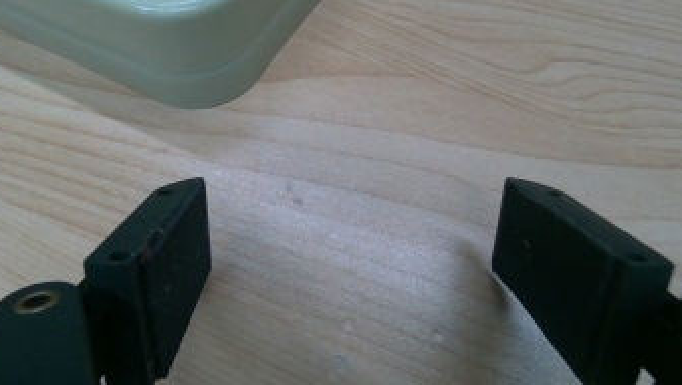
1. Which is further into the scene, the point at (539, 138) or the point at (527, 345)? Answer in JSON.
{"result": "point at (539, 138)"}
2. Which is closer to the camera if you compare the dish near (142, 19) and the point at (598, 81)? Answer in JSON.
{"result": "dish near (142, 19)"}
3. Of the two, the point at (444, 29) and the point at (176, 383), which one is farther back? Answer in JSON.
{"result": "point at (444, 29)"}
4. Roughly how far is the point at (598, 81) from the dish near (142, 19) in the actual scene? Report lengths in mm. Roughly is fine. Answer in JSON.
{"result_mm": 133}
